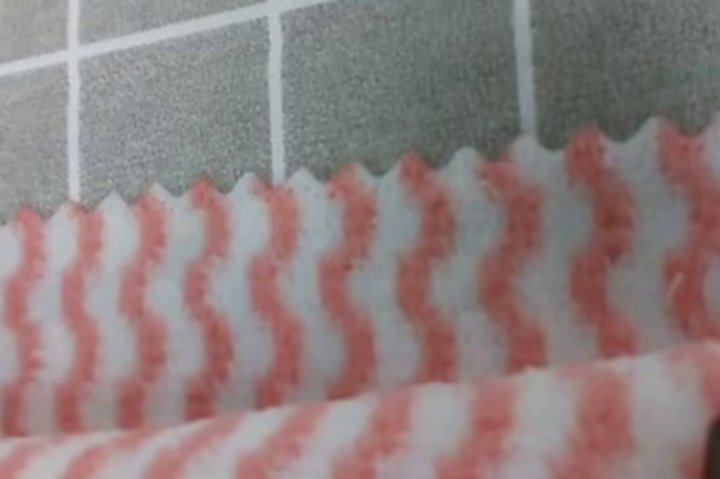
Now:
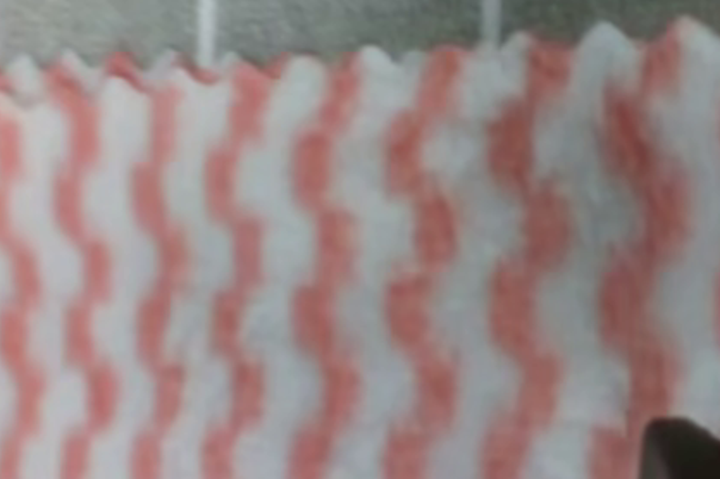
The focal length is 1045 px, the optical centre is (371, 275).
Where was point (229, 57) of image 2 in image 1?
[300, 173]
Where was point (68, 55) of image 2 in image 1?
[154, 188]
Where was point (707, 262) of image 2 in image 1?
out of view
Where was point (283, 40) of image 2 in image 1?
[347, 154]
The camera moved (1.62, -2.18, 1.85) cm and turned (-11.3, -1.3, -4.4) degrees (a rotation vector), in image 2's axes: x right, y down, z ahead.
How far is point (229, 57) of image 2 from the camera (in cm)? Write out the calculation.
Match in image 1: (300, 173)
Lens distortion: small
Corrected for the turn = (300, 173) rotated by (11.3, 1.3, 4.4) degrees = (338, -46)
Parallax in x = 338 - 229 = 109 px
Pixels from centre = 338 - 371 = -33 px
Depth = (focal length · move right - pixels from centre · move ahead) / parallax = (1045 · 1.62 - (-33) · 1.85) / 109 = (1692.9 - (-61.05)) / 109 = 1753.95 / 109 = 16.1 cm
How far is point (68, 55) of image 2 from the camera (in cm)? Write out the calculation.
Match in image 1: (154, 188)
Lens distortion: small
Corrected for the turn = (154, 188) rotated by (11.3, 1.3, 4.4) degrees = (186, -41)
Parallax in x = 186 - 68 = 118 px
Pixels from centre = 186 - 371 = -185 px
Depth = (focal length · move right - pixels from centre · move ahead) / parallax = (1045 · 1.62 - (-185) · 1.85) / 118 = (1692.9 - (-342.25)) / 118 = 2035.15 / 118 = 17.2 cm
